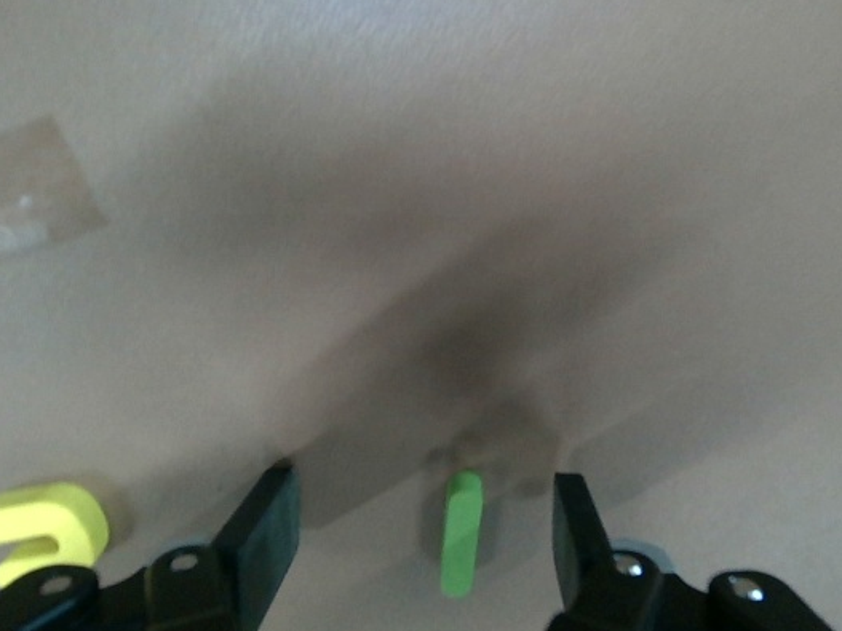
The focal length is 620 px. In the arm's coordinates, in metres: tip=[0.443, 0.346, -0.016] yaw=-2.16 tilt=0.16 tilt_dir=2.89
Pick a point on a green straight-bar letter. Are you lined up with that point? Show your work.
Green straight-bar letter: at (462, 532)
Spot straight below the gripper: (429, 499)
Error right in the image ≈ 0.008 m
Error up in the image ≈ -0.001 m
Image right, in the arm's axes = (cos(yaw), sin(yaw)) = (cos(-2.16), sin(-2.16)) = (-0.556, -0.831)
Image up, in the arm's axes = (-sin(yaw), cos(yaw)) = (0.831, -0.556)
Move = error right × image right + error up × image up = 0.008 × (-0.556, -0.831) + (-0.001) × (0.831, -0.556) = (-0.005, -0.006) m
New position = tip + move = (0.443, 0.346) + (-0.005, -0.006) = (0.438, 0.340) m
Distance to move = √((-0.005)² + (-0.006)²) = 0.008 m
Lined up (within 0.02 m)? 0.008 < 0.02, so yes
